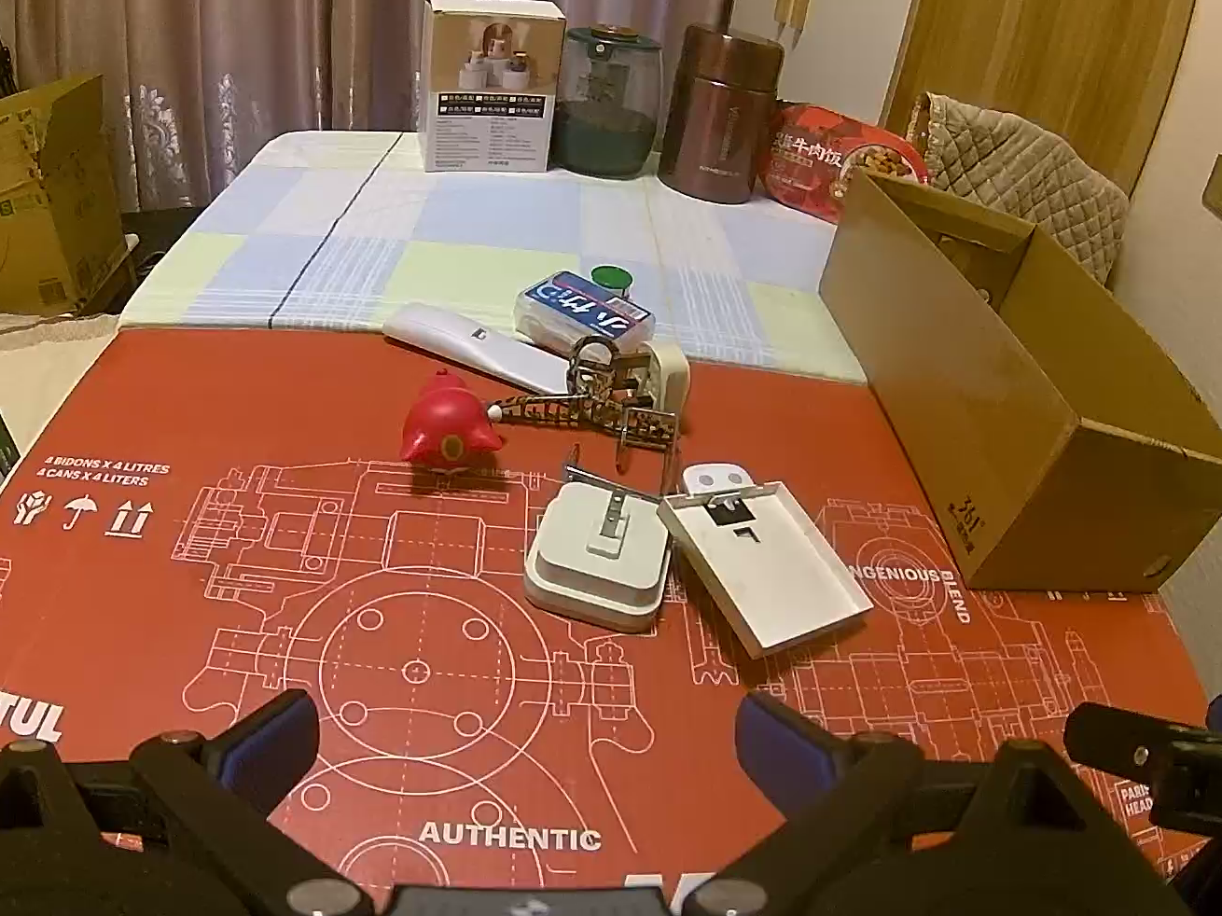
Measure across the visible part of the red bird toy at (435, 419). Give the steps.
Physical span ≈ 4.4 cm
Edges: (405, 417), (490, 425)
Apparent span = √((490 − 405)² + (425 − 417)²) = 85 px
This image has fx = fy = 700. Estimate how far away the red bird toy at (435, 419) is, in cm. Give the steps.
Depth = focal length × physical span ÷ apparent span = 700 × 4.4 ÷ 85 = 36.2 cm
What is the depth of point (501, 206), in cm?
61.6
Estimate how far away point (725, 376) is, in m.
0.467
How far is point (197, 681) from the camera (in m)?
0.277
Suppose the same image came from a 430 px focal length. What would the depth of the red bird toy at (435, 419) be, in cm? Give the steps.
Depth = focal length × physical span ÷ apparent span = 430 × 4.4 ÷ 85 = 22.3 cm
